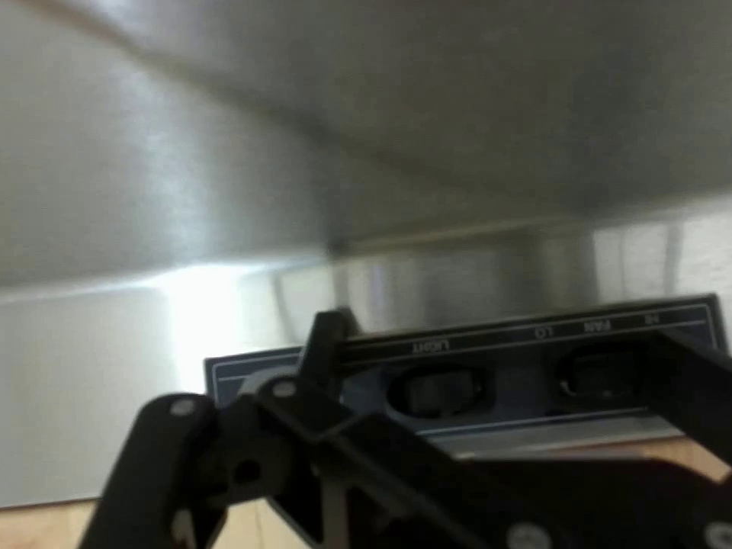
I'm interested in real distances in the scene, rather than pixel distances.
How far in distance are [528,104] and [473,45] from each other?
21 mm

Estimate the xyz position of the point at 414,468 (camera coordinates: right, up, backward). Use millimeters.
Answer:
(7, -29, -84)

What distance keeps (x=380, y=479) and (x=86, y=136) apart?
86 millimetres

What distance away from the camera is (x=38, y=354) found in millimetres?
173

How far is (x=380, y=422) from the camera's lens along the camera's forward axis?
0.312ft

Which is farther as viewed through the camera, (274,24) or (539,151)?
(539,151)

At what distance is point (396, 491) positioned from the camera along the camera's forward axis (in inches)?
3.15

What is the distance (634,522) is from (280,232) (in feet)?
0.35

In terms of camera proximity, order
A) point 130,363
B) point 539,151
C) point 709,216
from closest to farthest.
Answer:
1. point 539,151
2. point 709,216
3. point 130,363

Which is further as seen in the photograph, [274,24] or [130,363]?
[130,363]

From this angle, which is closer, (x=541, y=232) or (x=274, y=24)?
(x=274, y=24)

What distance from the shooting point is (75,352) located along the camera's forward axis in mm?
171

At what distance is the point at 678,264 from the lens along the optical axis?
14.9 cm

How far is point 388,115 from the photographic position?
4.36 inches

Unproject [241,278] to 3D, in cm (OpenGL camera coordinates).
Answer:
(-3.6, -0.1, -16.5)

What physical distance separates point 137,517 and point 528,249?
114mm

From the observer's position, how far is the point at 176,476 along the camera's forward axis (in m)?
0.09

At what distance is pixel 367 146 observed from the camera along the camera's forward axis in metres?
0.12

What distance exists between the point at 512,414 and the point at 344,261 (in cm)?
6.4

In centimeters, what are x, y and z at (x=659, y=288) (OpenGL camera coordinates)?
(8.0, -0.4, -14.9)

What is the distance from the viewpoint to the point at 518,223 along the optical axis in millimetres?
153

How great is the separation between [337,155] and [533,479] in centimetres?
7.5

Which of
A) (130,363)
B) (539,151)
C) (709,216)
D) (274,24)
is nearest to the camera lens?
(274,24)
